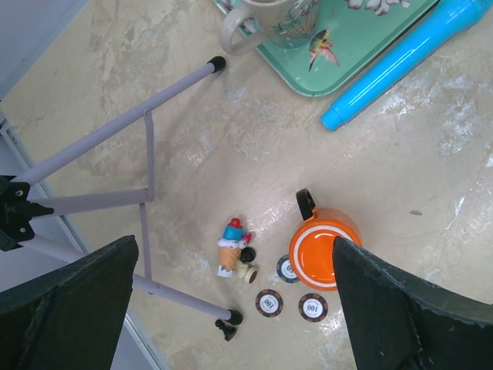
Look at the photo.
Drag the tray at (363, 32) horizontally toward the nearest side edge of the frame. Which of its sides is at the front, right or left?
right
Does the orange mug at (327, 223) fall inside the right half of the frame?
yes
